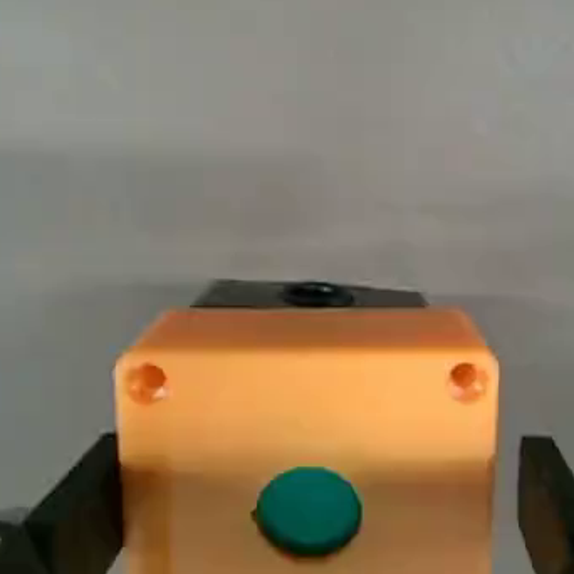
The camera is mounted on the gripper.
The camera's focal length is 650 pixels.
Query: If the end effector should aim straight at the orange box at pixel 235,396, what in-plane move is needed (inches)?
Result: 0.6 inches left, then 1.0 inches up.
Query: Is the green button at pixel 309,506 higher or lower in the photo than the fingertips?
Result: Lower.
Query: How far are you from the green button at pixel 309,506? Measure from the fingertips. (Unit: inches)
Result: About 1.3 inches.
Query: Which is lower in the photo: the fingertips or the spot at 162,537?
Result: The spot at 162,537.
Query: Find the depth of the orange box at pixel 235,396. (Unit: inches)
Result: About 4.8 inches.
